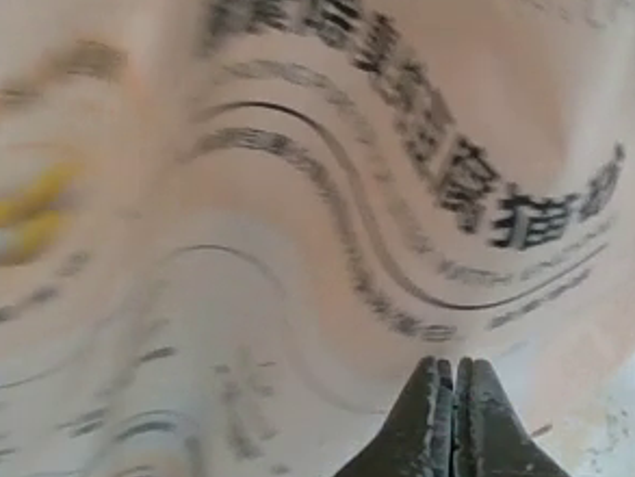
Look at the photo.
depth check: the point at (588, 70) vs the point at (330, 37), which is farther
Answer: The point at (330, 37).
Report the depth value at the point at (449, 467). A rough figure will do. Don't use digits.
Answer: Ten centimetres.
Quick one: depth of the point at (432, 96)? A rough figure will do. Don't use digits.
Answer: Twelve centimetres.
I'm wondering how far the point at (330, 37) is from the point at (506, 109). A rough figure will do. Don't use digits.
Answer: Three centimetres.
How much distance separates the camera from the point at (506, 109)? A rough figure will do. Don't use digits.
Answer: Twelve centimetres.
